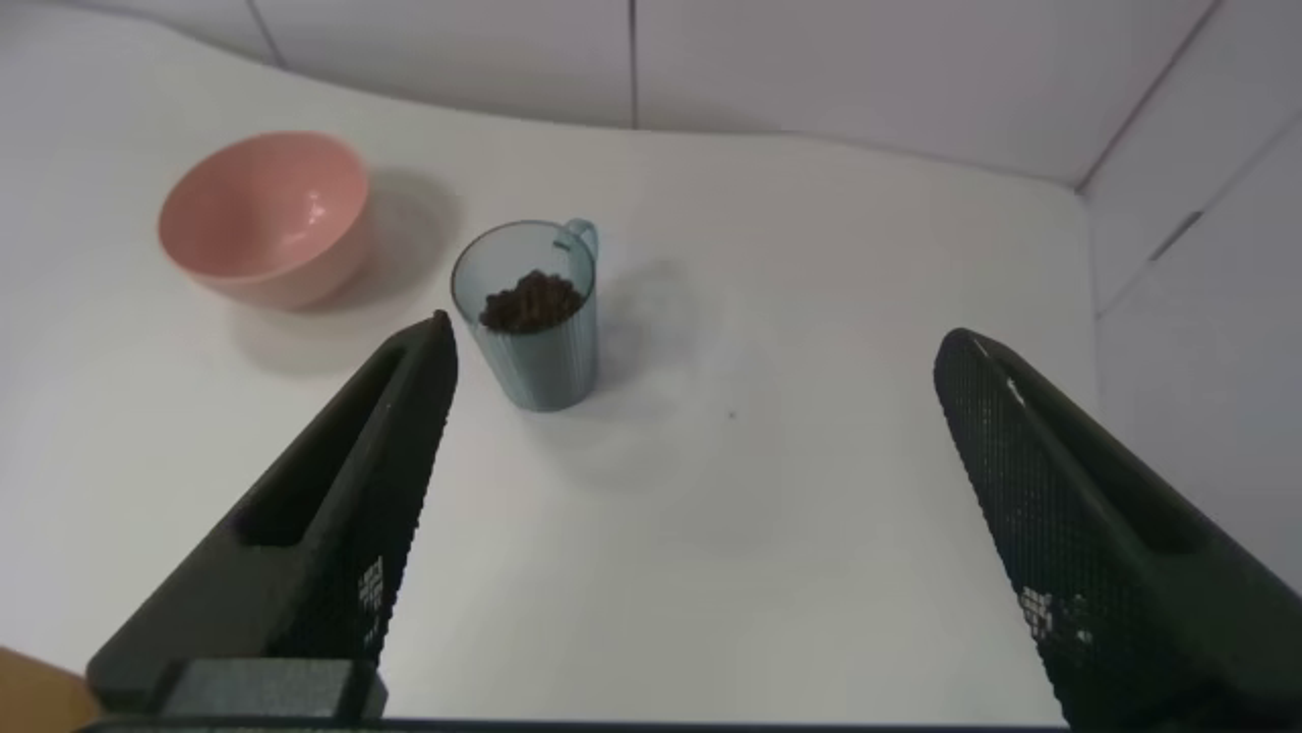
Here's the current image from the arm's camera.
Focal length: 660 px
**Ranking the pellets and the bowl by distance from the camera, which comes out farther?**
The bowl

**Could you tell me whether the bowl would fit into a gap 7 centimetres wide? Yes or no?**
No

